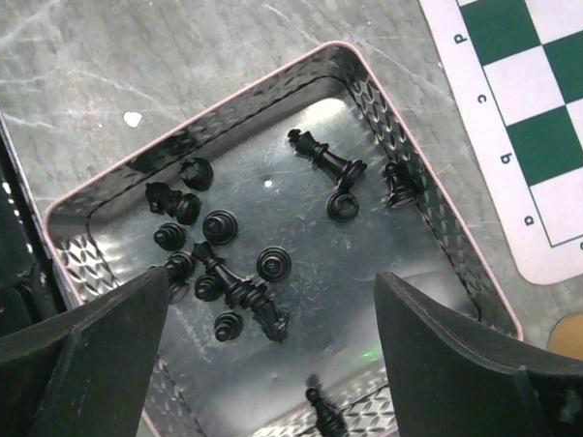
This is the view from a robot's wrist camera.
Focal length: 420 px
Operator: If the camera were level and pointing due north, would the board located at (566, 70) be toward the west or east?
Robot: east
Operator: Moving the board located at (566, 70) away from the photo's centre by pushing: which side is the pusher on, right or left?
Robot: left
